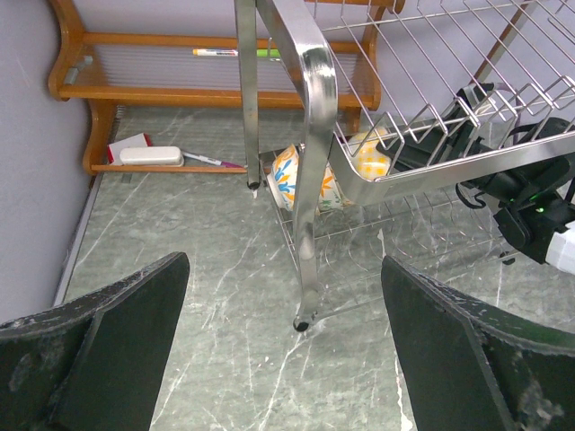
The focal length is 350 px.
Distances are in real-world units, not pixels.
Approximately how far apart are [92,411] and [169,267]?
0.058 m

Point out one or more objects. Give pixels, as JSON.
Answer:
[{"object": "shiny steel wire rack", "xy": [316, 81]}]

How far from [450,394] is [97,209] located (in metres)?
0.634

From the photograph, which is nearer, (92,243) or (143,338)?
(143,338)

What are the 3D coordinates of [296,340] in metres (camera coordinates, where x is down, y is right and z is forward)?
(0.184, 0.016, 0.526)

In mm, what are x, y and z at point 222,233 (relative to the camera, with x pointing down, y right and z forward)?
(26, -109, 600)

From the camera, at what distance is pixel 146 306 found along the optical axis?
0.334 ft

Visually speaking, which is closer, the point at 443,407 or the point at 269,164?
the point at 443,407

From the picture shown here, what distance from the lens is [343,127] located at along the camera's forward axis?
707mm

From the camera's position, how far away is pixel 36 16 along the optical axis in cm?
48.8

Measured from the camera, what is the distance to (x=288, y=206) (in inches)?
20.47

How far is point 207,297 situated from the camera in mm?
547

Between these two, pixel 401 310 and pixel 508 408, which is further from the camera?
pixel 401 310

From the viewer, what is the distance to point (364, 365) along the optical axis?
51.6 cm

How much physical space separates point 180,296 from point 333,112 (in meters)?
0.143

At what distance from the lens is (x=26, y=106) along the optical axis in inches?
18.73

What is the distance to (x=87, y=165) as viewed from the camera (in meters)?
0.607

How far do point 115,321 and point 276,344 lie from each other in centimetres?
47.0
